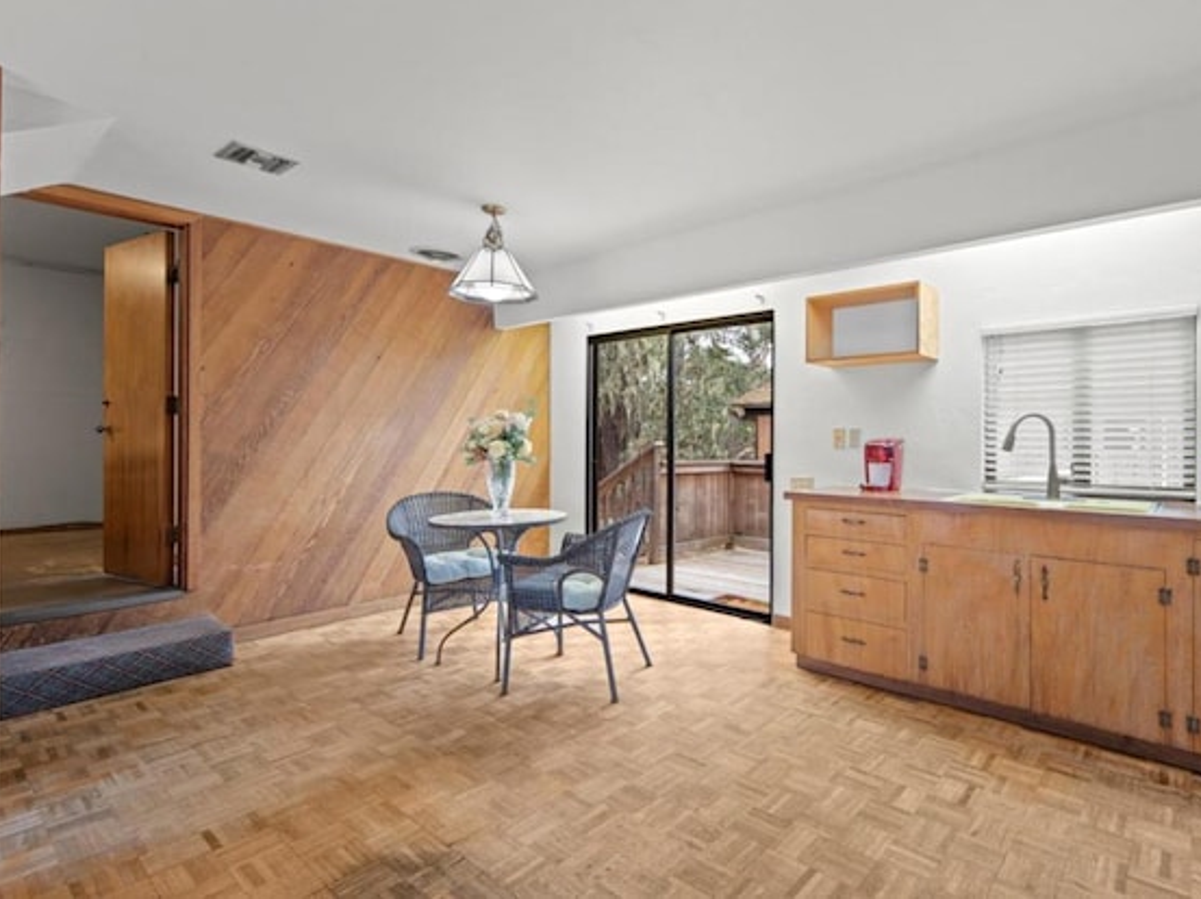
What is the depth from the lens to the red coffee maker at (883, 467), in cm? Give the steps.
Opposite edges: (884, 437), (884, 491)
Physical span across the view: about 28.3 cm
Apparent span = 491 - 437 = 54 px
Focal length: about 680 px
Depth = focal length * physical span / apparent span = 680 * 28.3 / 54 = 356.4 cm
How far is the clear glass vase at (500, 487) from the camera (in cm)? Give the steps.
Opposite edges: (502, 459), (502, 515)
Physical span across the view: about 31.0 cm
Apparent span = 515 - 459 = 56 px
Depth = focal length * physical span / apparent span = 680 * 31.0 / 56 = 376.4 cm
